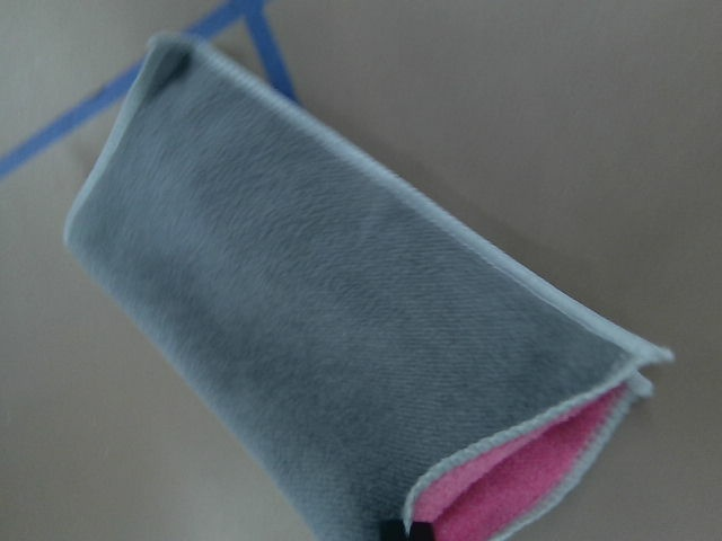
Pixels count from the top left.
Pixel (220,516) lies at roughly 27.5 cm from the camera.
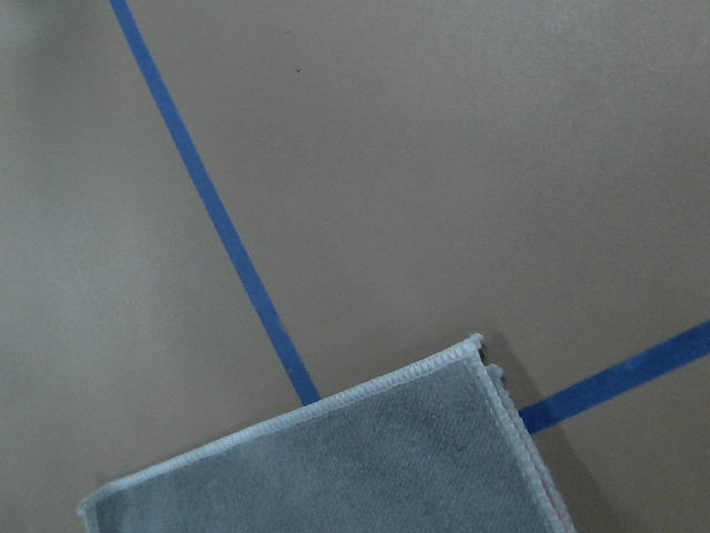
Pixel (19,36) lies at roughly 31.5 cm from the camera.
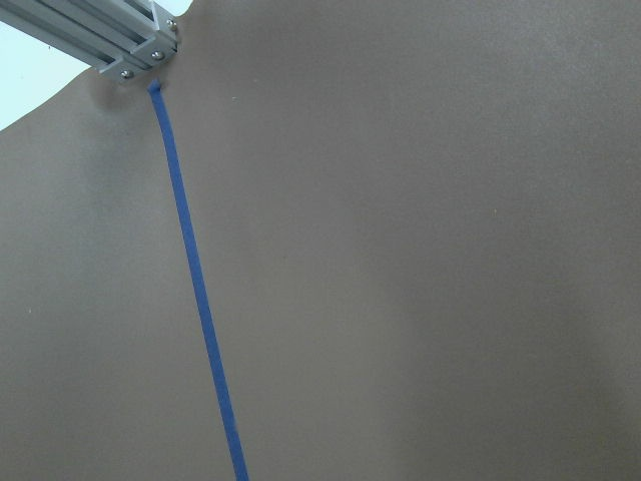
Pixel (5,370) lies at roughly 42.8 cm from the camera.
